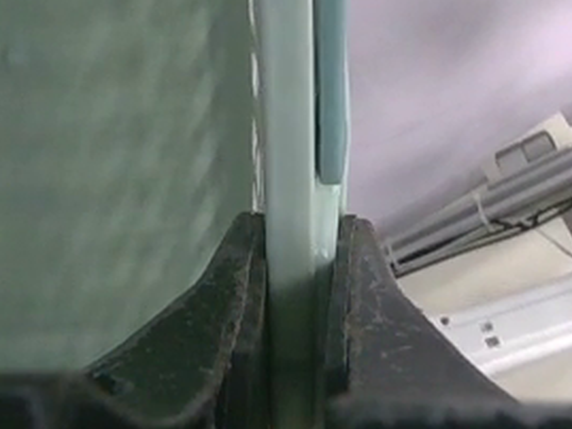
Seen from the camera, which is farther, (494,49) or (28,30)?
(494,49)

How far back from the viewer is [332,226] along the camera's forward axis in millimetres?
124

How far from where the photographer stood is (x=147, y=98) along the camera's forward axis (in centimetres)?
24.4

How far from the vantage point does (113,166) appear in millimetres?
253

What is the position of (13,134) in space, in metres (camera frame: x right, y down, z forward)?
(-0.081, -0.024, 0.253)

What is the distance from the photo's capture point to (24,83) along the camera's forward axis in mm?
246

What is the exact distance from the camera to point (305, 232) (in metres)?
0.12

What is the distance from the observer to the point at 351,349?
9.0 centimetres

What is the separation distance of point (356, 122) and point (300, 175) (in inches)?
25.91

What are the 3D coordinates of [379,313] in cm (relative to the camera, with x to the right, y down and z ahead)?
(1.2, 1.2, 10.3)

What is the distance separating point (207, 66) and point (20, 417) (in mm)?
205

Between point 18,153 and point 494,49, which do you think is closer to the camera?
point 18,153

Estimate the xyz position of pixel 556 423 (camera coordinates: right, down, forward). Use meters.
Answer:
(0.012, 0.009, 0.037)

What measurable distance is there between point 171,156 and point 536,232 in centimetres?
71.4

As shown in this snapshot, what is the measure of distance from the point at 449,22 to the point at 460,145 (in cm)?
16.7

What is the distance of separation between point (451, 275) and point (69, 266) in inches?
27.47

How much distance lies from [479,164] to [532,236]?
10.6 cm

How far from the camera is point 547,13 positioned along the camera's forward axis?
0.72 m

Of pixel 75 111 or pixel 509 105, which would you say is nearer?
pixel 75 111

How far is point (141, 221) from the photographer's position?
257 mm

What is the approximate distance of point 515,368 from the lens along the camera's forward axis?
526mm
